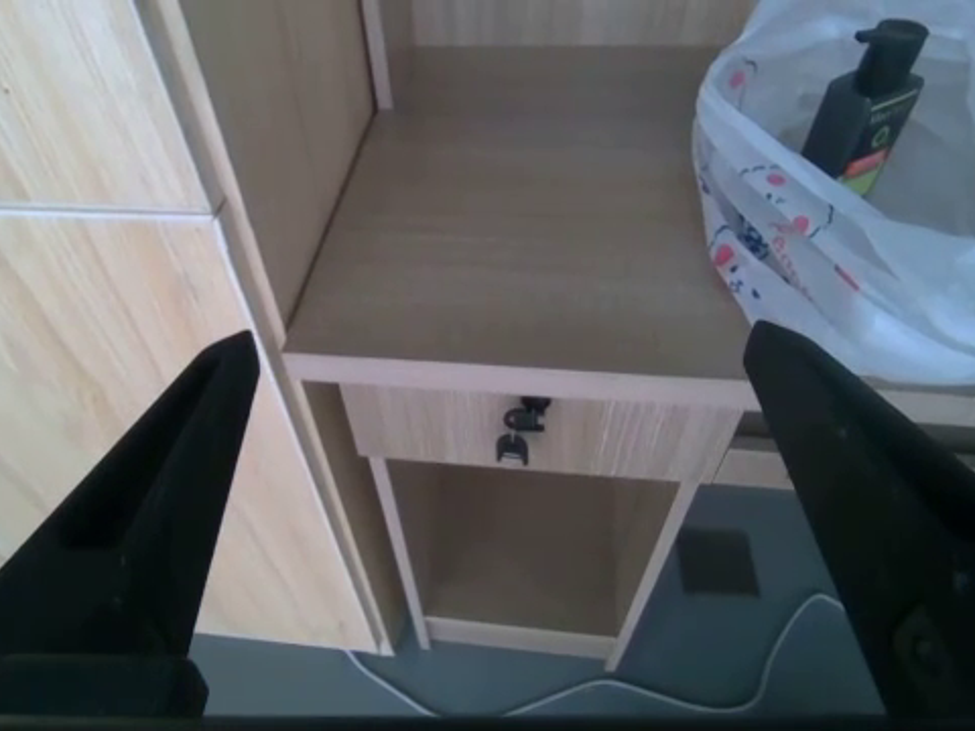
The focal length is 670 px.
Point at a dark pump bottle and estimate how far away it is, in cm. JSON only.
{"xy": [872, 94], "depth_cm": 43.4}
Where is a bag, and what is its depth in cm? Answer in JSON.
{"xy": [927, 275], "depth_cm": 31.3}
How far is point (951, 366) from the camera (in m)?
0.341
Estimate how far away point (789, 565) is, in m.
1.016
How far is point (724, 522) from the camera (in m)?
1.064
